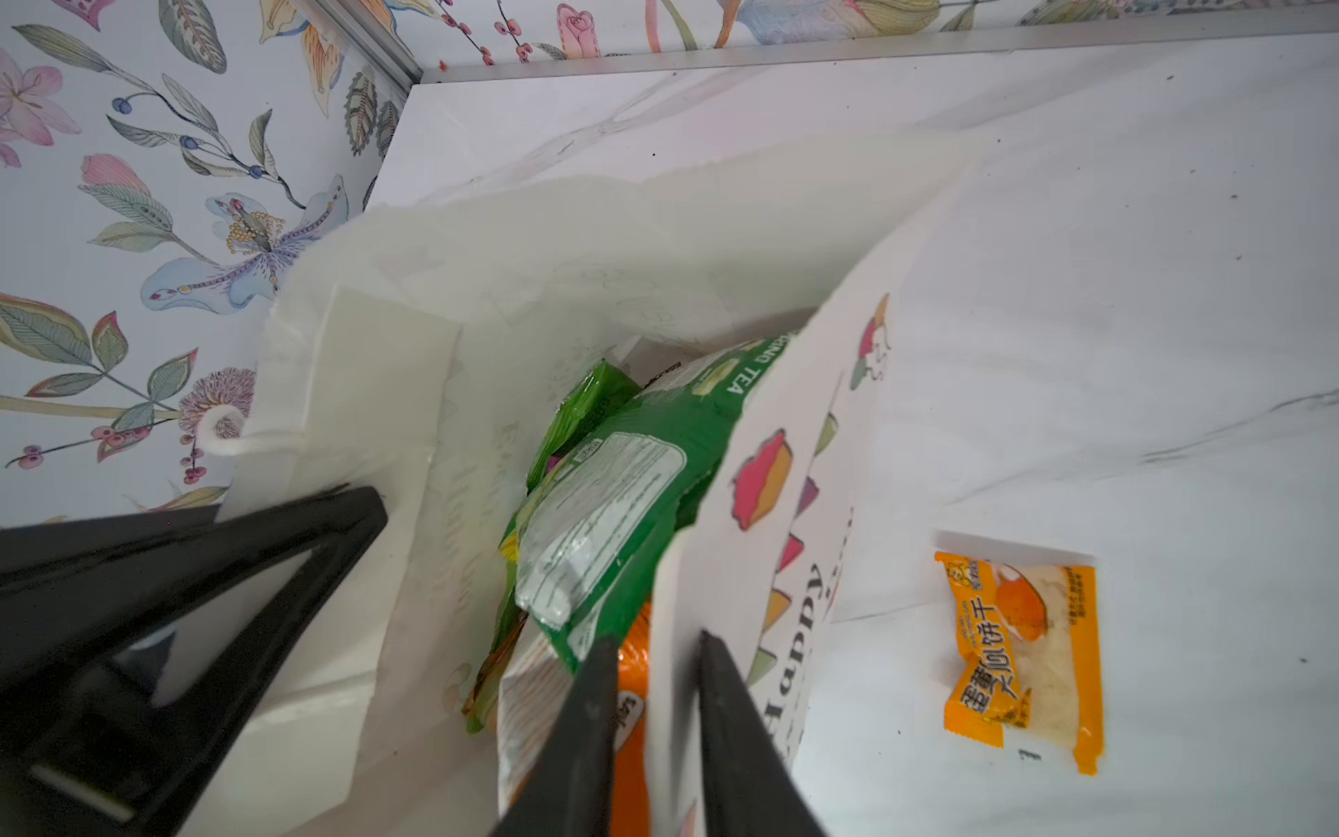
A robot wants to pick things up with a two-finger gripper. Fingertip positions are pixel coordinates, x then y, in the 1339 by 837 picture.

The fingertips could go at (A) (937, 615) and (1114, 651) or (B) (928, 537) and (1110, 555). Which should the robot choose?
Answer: A

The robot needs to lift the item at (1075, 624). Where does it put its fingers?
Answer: [[931, 636], [1124, 670]]

